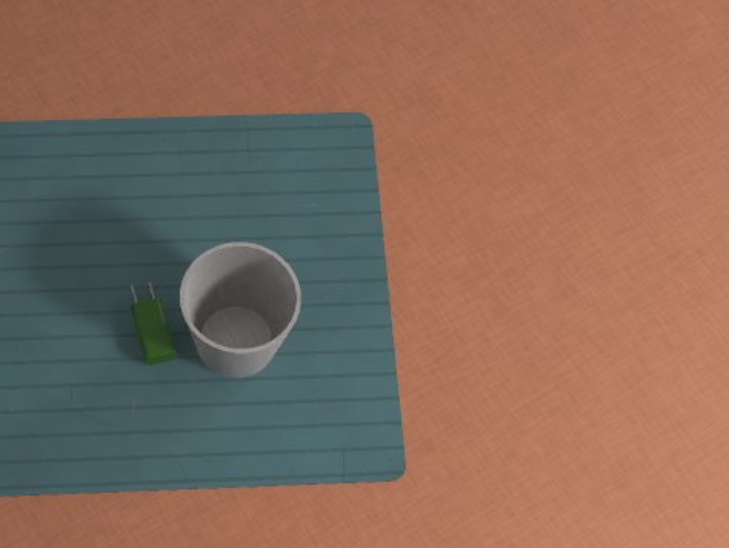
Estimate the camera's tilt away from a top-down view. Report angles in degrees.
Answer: 26 deg
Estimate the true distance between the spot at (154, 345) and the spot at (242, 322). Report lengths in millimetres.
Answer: 68 millimeters
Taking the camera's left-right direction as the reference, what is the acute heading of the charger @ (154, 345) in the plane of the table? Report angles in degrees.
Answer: 73 deg
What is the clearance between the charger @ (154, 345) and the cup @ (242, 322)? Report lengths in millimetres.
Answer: 15 millimeters
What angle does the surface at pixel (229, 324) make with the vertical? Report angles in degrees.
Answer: 90 deg
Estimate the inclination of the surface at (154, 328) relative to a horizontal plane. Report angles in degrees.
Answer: 0 deg
